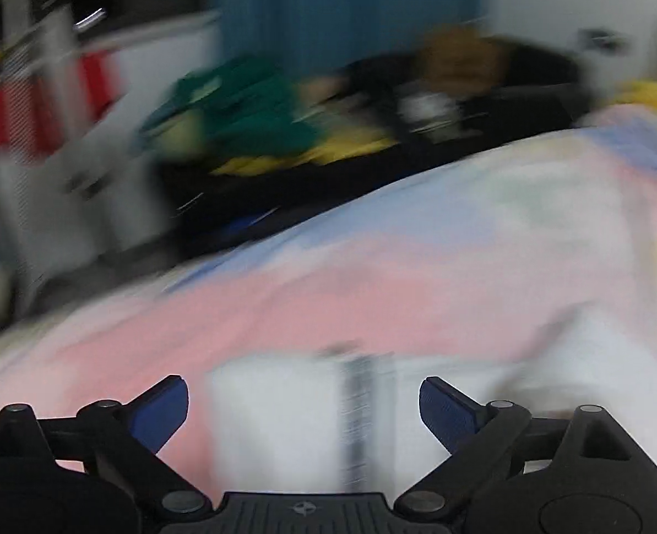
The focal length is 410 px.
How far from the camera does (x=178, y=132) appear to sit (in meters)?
1.066

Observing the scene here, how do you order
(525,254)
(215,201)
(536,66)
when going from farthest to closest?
(536,66) > (215,201) > (525,254)

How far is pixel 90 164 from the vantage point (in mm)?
746

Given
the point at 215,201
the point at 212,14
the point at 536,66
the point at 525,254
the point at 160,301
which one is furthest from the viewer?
the point at 536,66

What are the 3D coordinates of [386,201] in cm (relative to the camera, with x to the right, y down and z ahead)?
(6.3, -7.1, 44.0)

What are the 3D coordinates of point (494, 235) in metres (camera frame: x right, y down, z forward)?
(0.181, -0.034, 0.422)

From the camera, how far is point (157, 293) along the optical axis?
341mm

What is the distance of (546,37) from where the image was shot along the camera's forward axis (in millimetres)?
1451

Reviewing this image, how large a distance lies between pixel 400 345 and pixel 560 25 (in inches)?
71.31

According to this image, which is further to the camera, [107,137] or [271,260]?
[107,137]

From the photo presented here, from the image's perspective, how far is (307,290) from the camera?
0.352m

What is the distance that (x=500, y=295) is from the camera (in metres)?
0.354

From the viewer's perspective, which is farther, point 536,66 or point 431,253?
point 536,66

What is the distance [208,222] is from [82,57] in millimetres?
560

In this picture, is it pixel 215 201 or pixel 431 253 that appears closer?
pixel 431 253

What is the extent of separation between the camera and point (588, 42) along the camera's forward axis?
1.271 m

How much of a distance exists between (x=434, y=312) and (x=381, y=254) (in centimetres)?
7.8

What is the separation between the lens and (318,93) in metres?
1.327

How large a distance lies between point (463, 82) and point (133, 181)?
1363mm

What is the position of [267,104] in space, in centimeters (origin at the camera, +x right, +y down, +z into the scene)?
(-16.1, -44.4, 105.9)

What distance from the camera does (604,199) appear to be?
50.7 centimetres

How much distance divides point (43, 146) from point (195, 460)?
3.167 feet

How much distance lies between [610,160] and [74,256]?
1586 mm
